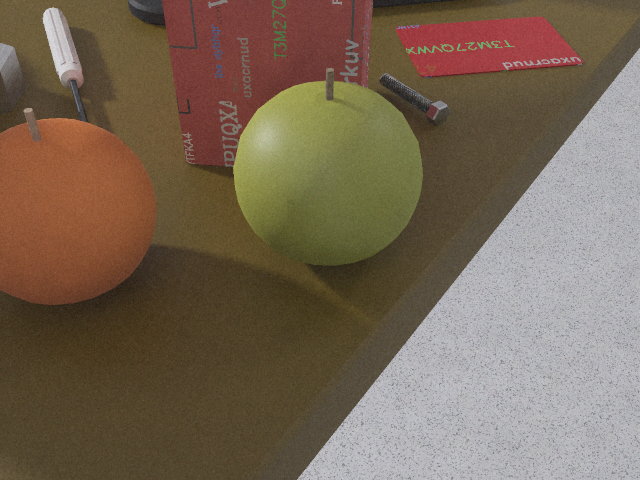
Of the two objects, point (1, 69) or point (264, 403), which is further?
point (1, 69)

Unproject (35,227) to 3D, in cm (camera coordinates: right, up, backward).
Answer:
(-8.1, 0.4, -20.3)

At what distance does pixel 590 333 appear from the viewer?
126.4cm

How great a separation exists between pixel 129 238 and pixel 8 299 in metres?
0.056

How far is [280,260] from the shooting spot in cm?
25.7

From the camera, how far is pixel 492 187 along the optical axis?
0.948 ft

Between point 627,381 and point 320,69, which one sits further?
point 627,381

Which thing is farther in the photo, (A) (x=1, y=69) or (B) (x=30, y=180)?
(A) (x=1, y=69)

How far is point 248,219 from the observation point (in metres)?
0.238

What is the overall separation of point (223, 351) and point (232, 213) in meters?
0.067

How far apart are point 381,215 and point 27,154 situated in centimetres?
10.7

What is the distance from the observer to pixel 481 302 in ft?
4.319

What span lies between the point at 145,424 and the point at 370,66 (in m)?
0.222

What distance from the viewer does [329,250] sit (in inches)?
8.97

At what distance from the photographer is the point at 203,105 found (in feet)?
0.911

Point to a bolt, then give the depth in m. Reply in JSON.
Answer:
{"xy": [417, 100], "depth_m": 0.325}

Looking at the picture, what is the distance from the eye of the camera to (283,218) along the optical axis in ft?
0.728

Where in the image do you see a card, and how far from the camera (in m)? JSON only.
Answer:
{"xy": [486, 47], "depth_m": 0.374}

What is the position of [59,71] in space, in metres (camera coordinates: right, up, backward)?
(-0.123, 0.080, -0.338)
